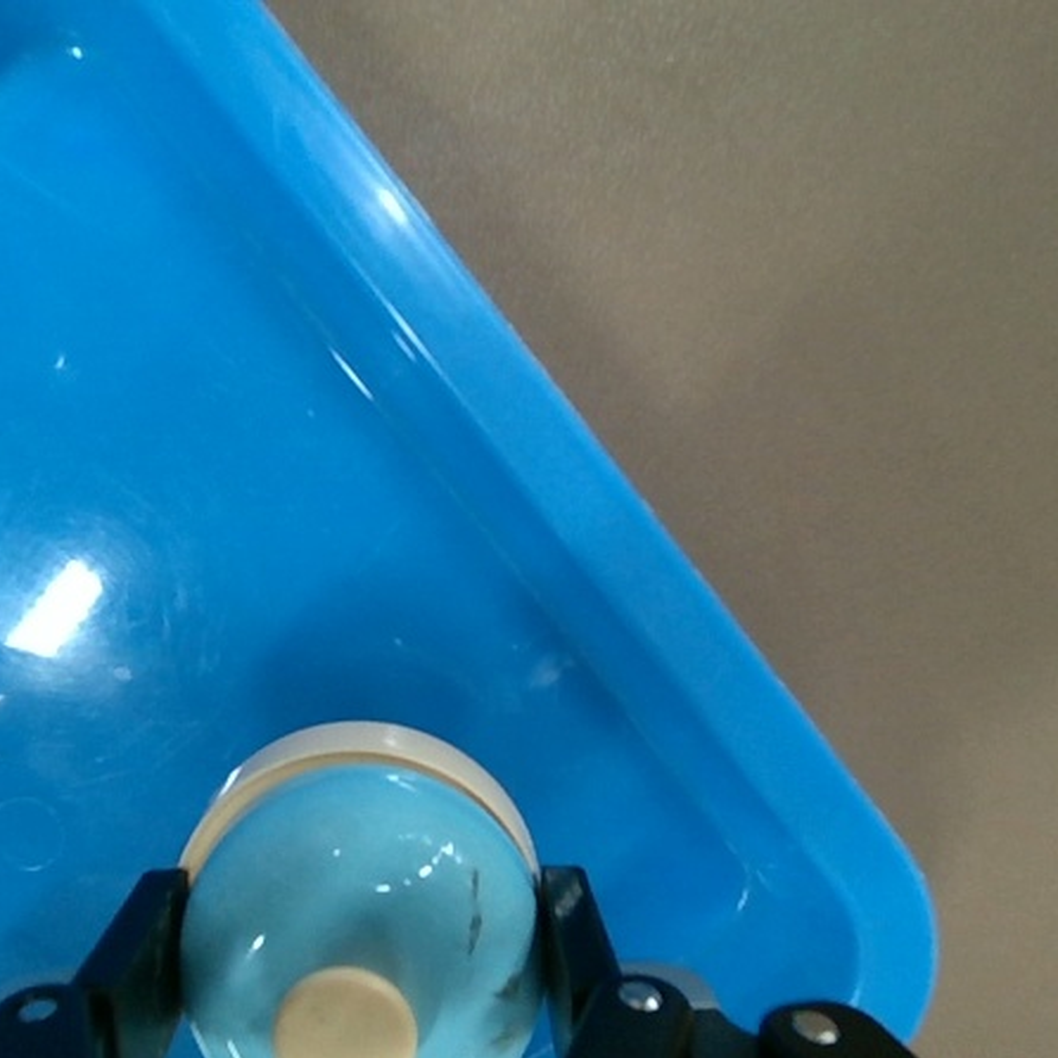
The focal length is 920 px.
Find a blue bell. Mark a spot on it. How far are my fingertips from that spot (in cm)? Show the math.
Where the fingertips would meet: at (362, 907), depth ≈ 16.4 cm
Blue bell: at (357, 950), depth ≈ 12.5 cm
Ahead = object depth - fingertip depth = 12.5 - 16.4 = -3.9 cm
Right of the fingertips ≈ 0.2 cm
Down from the fingertips ≈ -0.8 cm
Distance = √(ahead² + right² + down²) = √((-3.9)² + 0.2² + (-0.8)²) = 4.0 cm
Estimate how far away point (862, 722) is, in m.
0.189
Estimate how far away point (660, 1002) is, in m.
0.111
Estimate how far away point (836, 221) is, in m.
0.171
